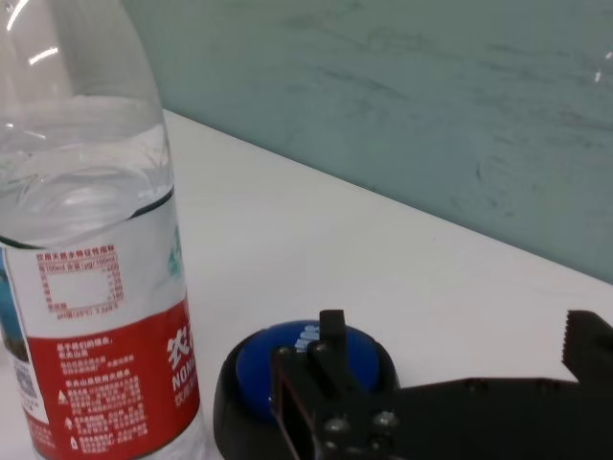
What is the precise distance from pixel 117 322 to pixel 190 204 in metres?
0.36

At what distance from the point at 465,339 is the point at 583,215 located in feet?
0.43

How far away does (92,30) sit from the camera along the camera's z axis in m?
0.17

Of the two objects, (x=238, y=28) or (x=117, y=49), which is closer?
(x=117, y=49)

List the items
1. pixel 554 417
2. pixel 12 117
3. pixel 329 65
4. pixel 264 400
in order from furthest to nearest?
1. pixel 329 65
2. pixel 264 400
3. pixel 12 117
4. pixel 554 417

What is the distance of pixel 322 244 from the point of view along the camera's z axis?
1.466ft

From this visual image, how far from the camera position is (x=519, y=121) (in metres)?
0.41

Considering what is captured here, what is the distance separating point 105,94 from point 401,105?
357 mm

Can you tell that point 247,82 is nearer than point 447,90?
No

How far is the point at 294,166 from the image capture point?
24.59 inches

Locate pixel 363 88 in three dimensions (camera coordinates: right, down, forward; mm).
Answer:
(44, -135, 523)

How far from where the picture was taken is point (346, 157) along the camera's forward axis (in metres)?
0.57

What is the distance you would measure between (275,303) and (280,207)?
16.4cm

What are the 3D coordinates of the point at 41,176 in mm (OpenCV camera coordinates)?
(-77, -17, 165)

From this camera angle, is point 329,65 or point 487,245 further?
point 329,65

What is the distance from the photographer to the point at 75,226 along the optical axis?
0.558 ft

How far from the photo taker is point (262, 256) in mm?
432

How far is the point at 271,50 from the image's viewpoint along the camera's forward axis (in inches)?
24.42

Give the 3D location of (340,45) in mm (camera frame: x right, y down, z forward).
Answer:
(23, -176, 532)

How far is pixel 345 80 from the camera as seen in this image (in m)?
0.54

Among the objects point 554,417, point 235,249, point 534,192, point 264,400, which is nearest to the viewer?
point 554,417

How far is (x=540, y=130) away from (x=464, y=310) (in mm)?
137

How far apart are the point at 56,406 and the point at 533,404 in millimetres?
151
